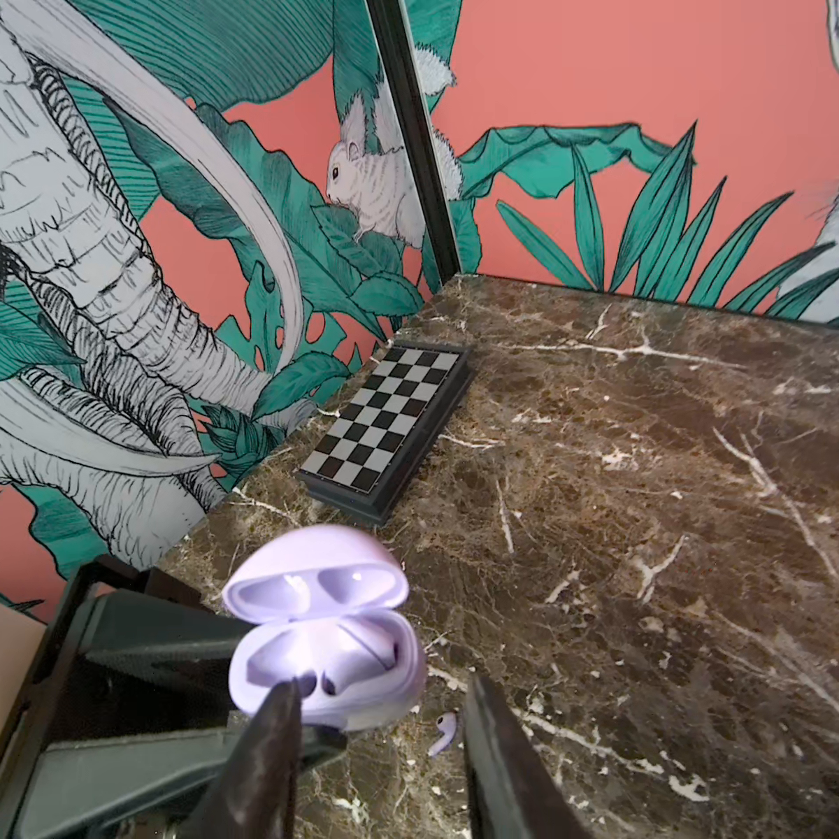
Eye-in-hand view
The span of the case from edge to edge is 4.3 cm.
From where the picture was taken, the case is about 11.5 cm away.
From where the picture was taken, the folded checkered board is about 58.2 cm away.
